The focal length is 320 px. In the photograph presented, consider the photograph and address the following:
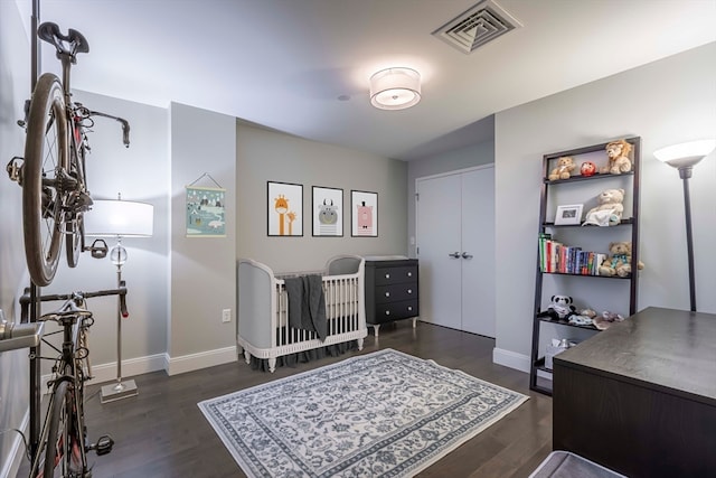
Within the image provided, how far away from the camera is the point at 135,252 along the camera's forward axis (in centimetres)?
277

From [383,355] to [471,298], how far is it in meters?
1.51

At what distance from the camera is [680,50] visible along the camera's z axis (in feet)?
6.59

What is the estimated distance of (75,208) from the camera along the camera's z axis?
133 cm

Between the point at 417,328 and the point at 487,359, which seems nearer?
the point at 487,359

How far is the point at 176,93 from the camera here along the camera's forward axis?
257 centimetres

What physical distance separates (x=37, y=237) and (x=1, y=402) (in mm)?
955

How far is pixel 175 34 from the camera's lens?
5.93 ft

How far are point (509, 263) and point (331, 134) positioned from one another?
2.26m

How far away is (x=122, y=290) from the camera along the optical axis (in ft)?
5.85

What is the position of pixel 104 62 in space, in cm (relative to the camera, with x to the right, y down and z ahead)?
(-165, -115, 210)

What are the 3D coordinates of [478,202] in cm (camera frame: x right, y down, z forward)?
(148, -45, 397)

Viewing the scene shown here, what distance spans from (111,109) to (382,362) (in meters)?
3.17

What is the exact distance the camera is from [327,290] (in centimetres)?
322

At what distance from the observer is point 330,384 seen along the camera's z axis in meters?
2.53

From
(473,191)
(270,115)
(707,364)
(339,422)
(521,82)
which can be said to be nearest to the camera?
(707,364)

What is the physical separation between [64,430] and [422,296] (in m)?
3.97

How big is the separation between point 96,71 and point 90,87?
1.21ft

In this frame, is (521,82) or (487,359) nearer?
(521,82)

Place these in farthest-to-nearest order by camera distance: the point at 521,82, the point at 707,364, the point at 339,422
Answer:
the point at 521,82
the point at 339,422
the point at 707,364

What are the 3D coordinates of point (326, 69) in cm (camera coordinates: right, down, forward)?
(-22, -114, 218)

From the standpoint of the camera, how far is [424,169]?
4.64 meters

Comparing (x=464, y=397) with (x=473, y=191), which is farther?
(x=473, y=191)
